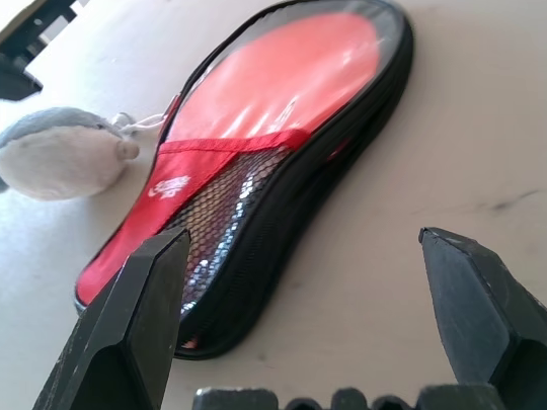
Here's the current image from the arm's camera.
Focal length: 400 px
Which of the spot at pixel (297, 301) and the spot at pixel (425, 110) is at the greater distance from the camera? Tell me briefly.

The spot at pixel (425, 110), I'd say.

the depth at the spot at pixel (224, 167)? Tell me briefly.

The spot at pixel (224, 167) sits about 0.214m away.

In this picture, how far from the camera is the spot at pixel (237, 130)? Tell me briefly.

I'd estimate 0.235m.

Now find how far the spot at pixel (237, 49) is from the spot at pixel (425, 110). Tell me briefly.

Approximately 0.169m.

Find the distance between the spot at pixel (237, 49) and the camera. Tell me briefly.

0.315m.

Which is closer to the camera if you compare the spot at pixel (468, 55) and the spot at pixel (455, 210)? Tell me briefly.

Pretty sure it's the spot at pixel (455, 210).

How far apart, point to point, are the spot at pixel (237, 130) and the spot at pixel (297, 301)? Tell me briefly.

Roughly 0.111m.

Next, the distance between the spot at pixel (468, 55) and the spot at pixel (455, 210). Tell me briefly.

Looks like 0.102m.

